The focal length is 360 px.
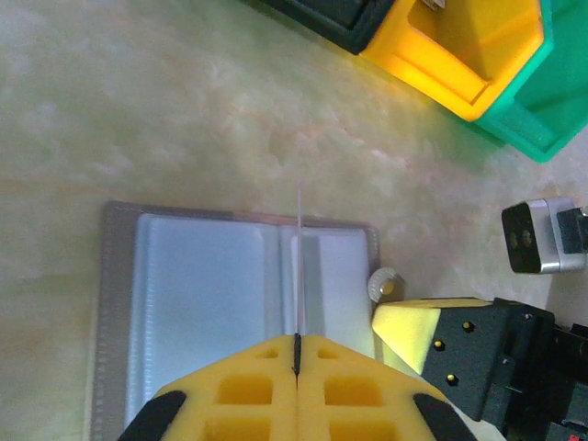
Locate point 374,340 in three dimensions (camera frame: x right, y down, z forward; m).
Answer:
(0.048, 0.071, 0.214)

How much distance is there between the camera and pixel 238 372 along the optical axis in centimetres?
7.1

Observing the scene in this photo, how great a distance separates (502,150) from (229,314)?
12.89 inches

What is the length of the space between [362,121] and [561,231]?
132mm

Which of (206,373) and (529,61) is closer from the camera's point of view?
(206,373)

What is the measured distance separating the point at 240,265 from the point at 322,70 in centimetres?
14.1

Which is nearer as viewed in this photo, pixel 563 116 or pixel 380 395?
pixel 380 395

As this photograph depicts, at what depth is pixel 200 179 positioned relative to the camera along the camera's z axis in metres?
0.174

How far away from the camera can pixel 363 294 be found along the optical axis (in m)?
0.210

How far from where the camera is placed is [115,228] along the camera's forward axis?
150mm

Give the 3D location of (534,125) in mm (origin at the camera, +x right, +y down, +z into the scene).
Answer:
(204, -81, 304)

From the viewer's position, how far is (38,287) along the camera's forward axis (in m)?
0.132

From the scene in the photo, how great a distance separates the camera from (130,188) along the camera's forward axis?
0.156 m

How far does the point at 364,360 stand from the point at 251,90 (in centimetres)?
16.4

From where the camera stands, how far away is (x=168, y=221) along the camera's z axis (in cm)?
15.9

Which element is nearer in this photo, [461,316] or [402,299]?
[461,316]

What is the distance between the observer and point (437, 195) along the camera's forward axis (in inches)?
11.18

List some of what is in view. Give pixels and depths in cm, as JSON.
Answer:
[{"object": "thin credit card", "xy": [299, 265], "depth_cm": 18.1}]
